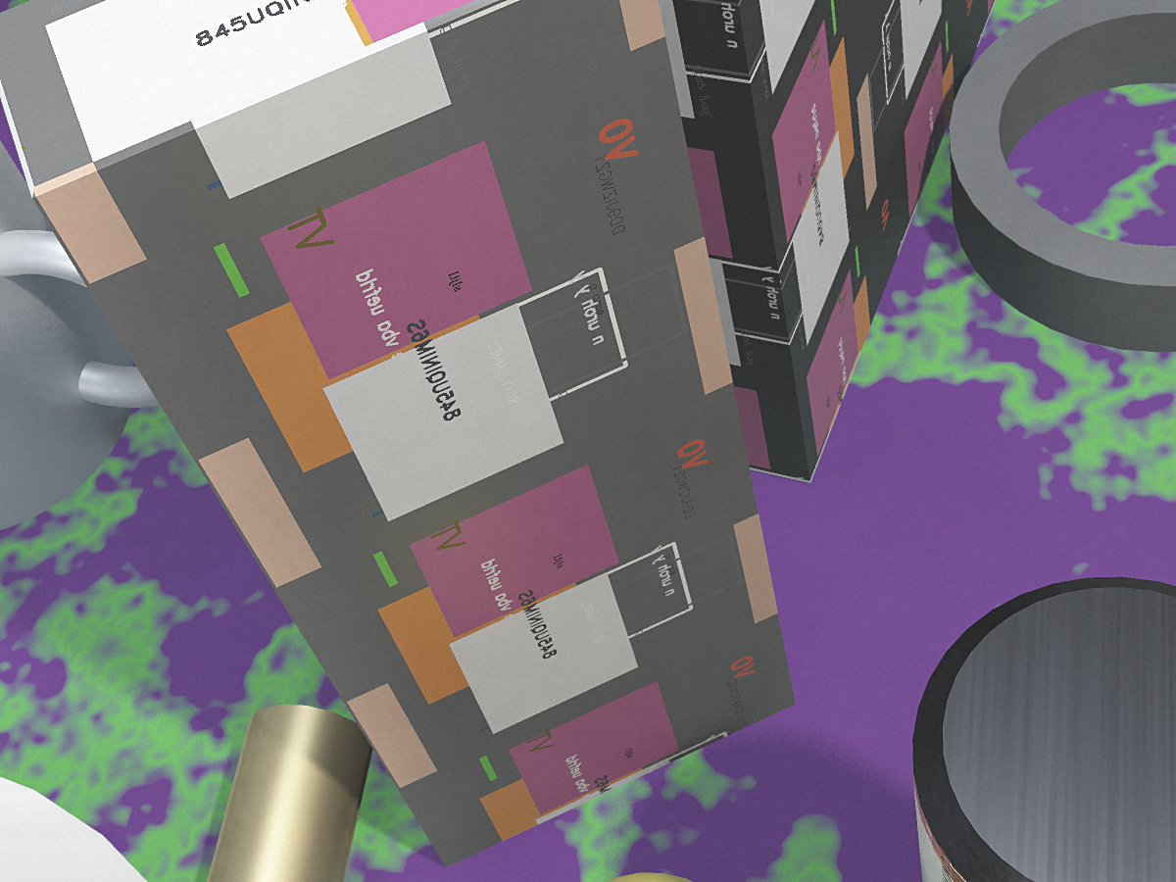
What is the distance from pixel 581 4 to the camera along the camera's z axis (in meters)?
0.234

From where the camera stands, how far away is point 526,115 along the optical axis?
0.244 meters

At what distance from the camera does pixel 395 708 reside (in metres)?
0.336

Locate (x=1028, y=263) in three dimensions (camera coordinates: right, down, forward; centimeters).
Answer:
(10.1, -4.1, 42.8)

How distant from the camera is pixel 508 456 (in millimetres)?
295

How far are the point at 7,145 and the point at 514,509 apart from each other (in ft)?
0.999

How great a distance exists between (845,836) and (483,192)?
0.599 feet

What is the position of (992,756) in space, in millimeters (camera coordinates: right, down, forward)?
(52, 40, 238)

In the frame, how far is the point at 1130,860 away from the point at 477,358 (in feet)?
0.376

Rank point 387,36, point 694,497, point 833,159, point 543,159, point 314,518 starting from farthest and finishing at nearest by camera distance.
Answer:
point 833,159
point 694,497
point 314,518
point 543,159
point 387,36

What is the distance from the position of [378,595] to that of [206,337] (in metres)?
0.072

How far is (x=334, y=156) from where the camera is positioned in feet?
0.774

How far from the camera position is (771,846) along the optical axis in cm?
37.9

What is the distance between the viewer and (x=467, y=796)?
36.9 cm

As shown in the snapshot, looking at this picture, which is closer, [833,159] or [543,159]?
[543,159]

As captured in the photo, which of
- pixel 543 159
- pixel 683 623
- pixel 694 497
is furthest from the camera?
pixel 683 623

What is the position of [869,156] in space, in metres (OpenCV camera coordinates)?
(0.063, -0.063, 0.414)

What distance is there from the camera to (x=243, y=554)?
445 millimetres

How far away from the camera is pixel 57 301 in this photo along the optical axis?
0.441m

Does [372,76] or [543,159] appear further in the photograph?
[543,159]

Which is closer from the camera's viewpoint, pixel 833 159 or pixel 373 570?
pixel 373 570

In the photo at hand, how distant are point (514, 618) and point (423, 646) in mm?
17
